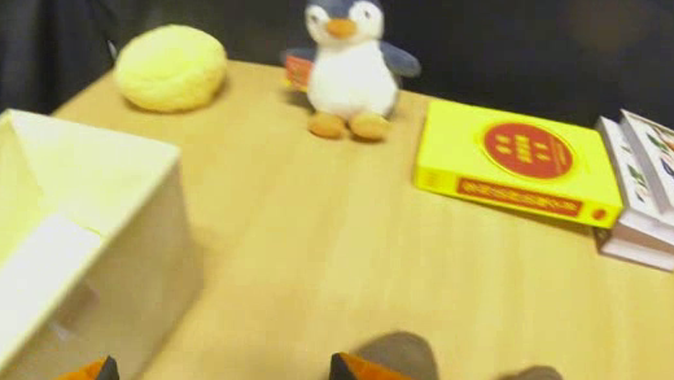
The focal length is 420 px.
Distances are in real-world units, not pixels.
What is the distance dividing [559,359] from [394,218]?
0.834ft

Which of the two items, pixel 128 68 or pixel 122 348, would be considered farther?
pixel 128 68

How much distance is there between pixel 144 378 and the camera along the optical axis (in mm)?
294

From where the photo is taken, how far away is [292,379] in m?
0.317

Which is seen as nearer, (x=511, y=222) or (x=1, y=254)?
(x=1, y=254)

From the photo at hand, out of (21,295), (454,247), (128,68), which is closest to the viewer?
(21,295)

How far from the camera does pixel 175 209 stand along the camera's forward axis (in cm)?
27.9

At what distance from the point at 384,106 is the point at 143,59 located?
34.4 cm

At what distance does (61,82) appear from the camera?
88.4cm

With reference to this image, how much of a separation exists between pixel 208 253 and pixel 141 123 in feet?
0.951

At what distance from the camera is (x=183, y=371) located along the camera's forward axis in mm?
306

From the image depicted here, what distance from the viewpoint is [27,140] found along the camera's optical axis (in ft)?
0.971

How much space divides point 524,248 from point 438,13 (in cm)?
46.8

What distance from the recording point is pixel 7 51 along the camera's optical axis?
0.709 meters

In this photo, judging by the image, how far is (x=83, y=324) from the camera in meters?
0.197

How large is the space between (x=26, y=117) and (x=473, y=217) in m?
0.470

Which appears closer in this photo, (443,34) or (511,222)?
(511,222)

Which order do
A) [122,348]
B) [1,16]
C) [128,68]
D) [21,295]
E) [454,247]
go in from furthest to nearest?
[1,16] > [128,68] > [454,247] > [21,295] > [122,348]

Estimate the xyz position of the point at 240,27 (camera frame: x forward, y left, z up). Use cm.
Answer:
(82.8, 18.6, 39.6)

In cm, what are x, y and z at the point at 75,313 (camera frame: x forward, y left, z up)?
(18.8, 13.6, -7.8)

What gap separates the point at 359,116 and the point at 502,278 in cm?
29.7

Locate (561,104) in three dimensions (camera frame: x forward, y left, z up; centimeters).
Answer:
(69.1, -42.5, 17.2)

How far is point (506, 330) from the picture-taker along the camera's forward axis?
14.59 inches
